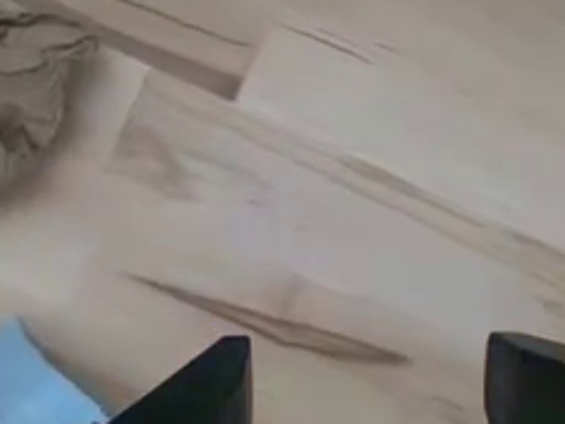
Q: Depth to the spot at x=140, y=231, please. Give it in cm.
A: About 26.7 cm.
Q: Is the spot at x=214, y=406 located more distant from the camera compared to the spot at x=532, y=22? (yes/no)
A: No.
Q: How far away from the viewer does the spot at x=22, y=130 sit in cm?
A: About 25.3 cm.
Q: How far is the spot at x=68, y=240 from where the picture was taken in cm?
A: About 26.5 cm.
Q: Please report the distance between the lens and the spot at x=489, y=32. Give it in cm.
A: About 28.7 cm.
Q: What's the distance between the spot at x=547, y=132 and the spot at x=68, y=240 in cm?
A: About 17.5 cm.
